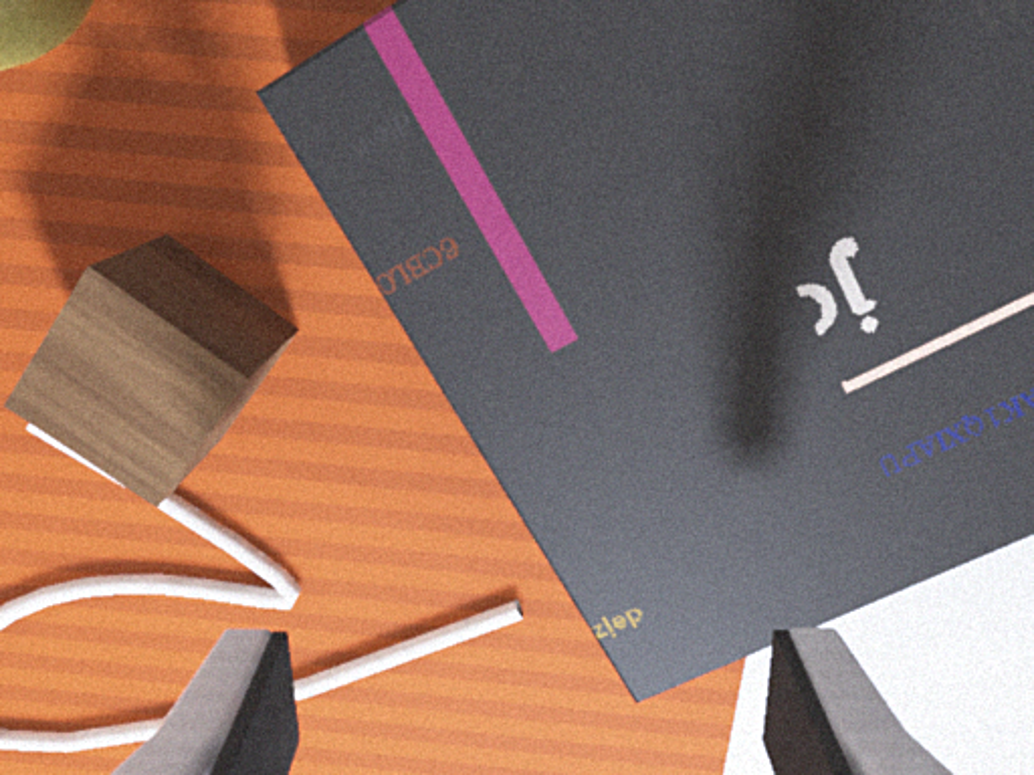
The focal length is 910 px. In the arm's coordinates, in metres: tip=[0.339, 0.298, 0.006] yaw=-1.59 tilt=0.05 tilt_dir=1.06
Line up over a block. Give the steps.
Block: pixel (150, 366)
Spot straight below the gripper: (540, 517)
Gap right in the image ≈ -0.058 m
Gap up in the image ≈ 0.038 m
Image right, in the arm's axes = (cos(yaw), sin(yaw)) = (cos(-1.59), sin(-1.59)) = (-0.019, -1.000)
Image up, in the arm's axes = (-sin(yaw), cos(yaw)) = (1.000, -0.019)
Move = gap right * image right + gap up * image up = -0.058 * (-0.019, -1.000) + 0.038 * (1.000, -0.019) = (0.039, 0.057) m
Target = tip + move = (0.339, 0.298) + (0.039, 0.057) = (0.378, 0.355) m
Length of the move = sqrt(0.039^2 + 0.057^2) = 0.069 m
Lined up before moving (within 0.02 m)? 0.069 >= 0.02, so no
